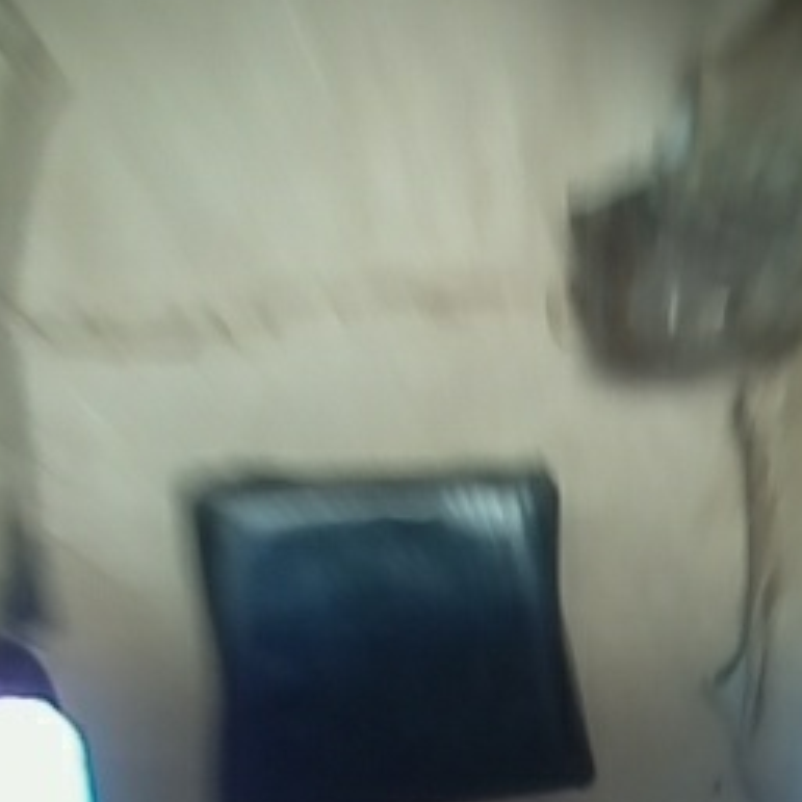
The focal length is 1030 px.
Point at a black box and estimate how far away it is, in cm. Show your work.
Location: (385, 644)
Endpoints: (216, 657), (563, 622)
Size in the image = √((563 − 216)² + (657 − 622)²) = 349 px
Physical size ≈ 4.8 cm
Distance = focal length × physical size ÷ size in the image = 1030 × 4.8 ÷ 349 = 14.2 cm
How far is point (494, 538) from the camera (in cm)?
14.1
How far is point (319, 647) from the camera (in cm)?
13.8
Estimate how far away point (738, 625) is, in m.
0.146
